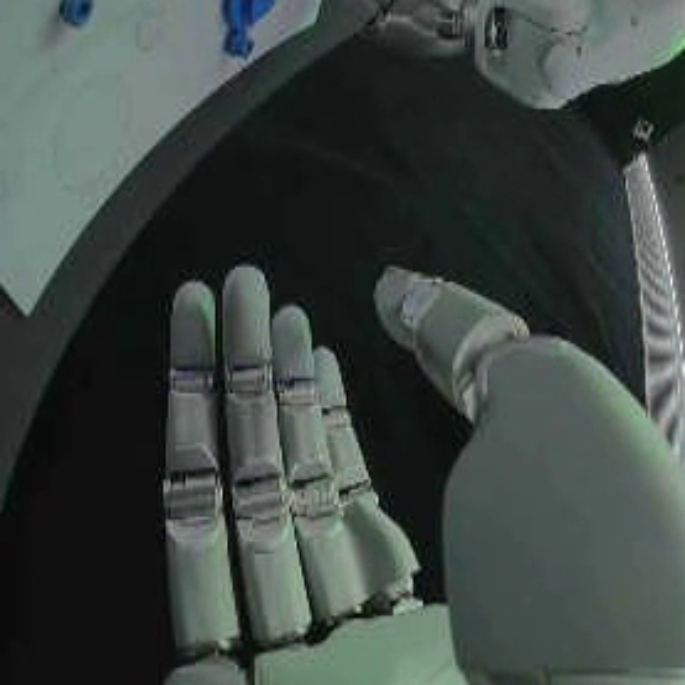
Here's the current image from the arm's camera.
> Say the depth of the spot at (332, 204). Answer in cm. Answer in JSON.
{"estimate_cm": 40.5}
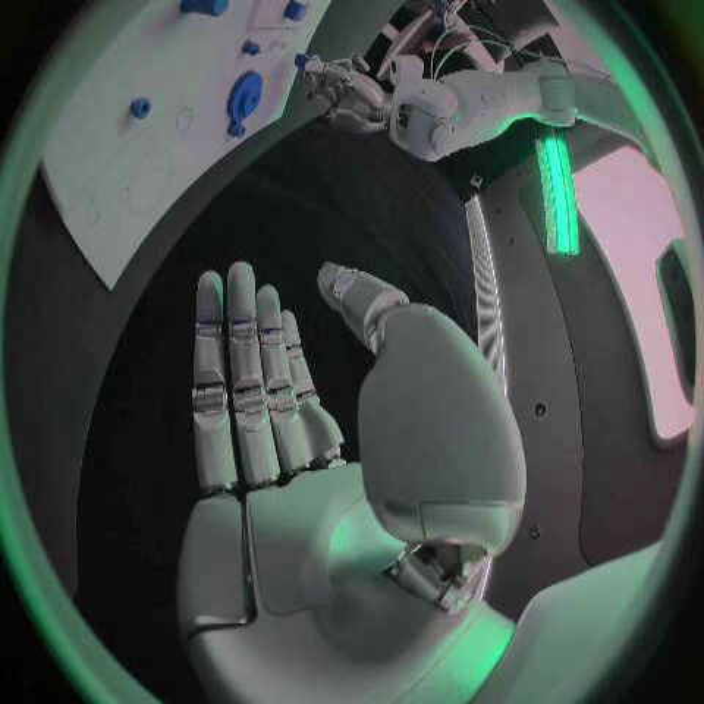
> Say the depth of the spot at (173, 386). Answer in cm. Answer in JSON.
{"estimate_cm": 20.2}
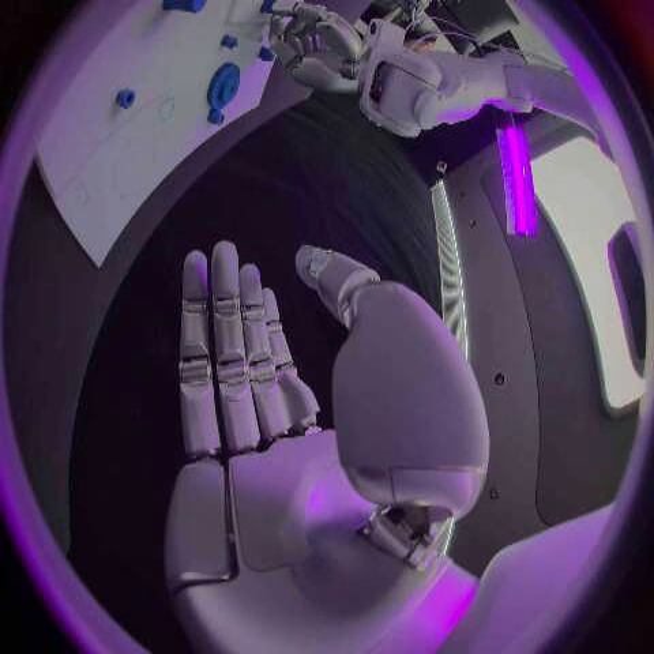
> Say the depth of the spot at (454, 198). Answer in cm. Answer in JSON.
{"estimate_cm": 209.7}
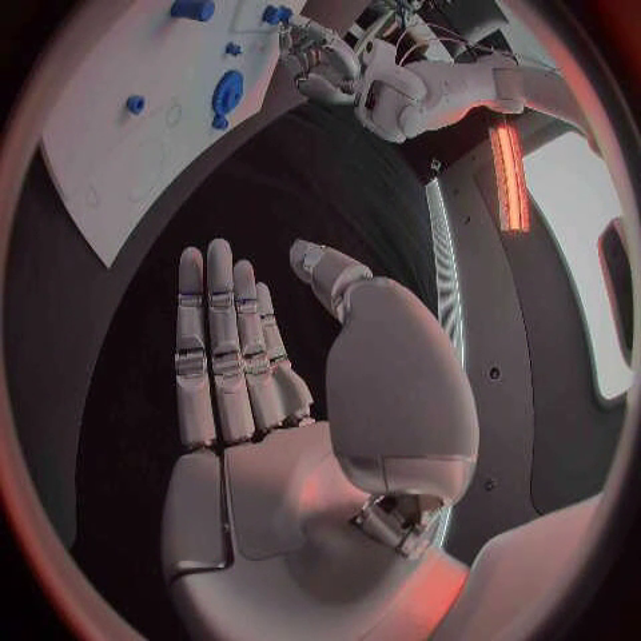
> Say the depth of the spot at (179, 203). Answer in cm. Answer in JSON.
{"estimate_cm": 23.9}
